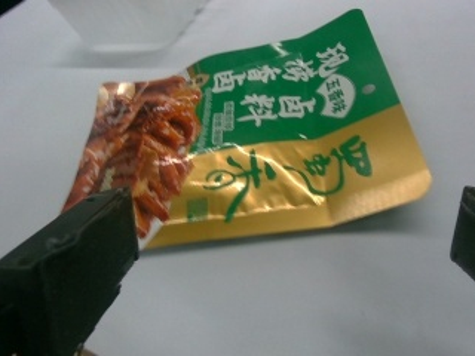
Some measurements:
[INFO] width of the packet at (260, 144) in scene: 222mm
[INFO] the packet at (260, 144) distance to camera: 204mm
